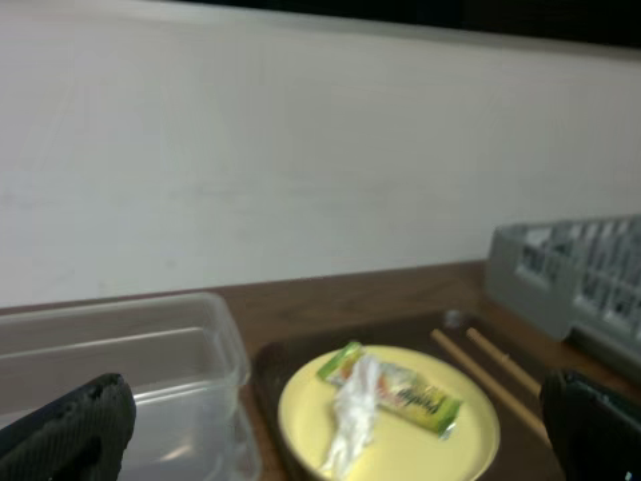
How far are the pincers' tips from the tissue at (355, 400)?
About 293 mm
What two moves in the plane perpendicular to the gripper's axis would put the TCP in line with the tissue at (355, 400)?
Right by 18 mm, down by 212 mm
